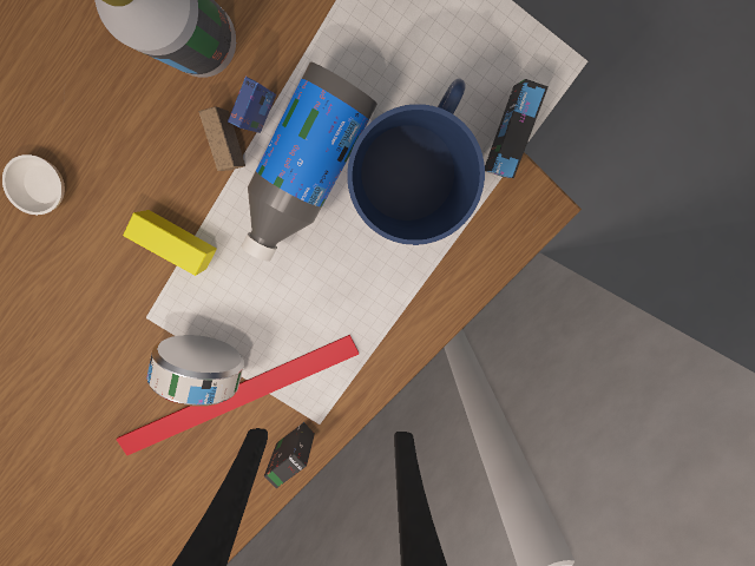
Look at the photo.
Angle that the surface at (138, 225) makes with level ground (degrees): 1
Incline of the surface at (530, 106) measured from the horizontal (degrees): 0
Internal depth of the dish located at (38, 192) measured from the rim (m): 0.014
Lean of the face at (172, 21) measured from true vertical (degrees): 33
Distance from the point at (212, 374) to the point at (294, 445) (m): 0.119
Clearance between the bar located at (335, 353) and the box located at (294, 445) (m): 0.048
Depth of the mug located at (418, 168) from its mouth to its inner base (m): 0.114
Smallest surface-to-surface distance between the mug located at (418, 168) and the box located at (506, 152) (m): 0.024
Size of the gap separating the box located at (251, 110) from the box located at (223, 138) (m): 0.015
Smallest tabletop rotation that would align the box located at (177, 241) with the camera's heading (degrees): 61
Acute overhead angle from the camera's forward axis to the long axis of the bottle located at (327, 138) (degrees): 28
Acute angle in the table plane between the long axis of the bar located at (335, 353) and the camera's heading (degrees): 62
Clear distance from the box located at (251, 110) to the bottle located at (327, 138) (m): 0.019
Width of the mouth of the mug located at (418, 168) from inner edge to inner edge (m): 0.092
